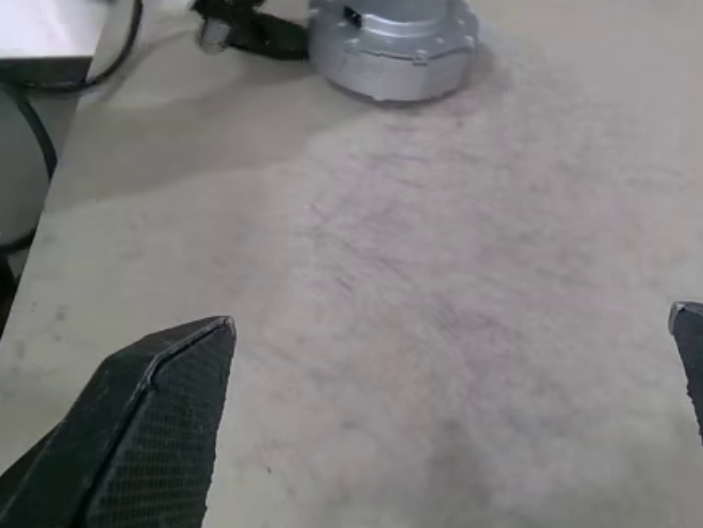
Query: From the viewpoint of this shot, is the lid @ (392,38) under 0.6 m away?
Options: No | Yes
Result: Yes
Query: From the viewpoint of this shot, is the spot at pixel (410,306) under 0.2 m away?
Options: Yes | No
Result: No
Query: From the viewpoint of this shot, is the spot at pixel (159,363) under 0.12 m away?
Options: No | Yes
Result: Yes
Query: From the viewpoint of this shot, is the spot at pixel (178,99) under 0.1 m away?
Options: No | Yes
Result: No
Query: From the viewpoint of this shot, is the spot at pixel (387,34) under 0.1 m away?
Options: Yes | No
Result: No
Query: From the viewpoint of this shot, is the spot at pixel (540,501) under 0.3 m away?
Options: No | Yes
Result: Yes
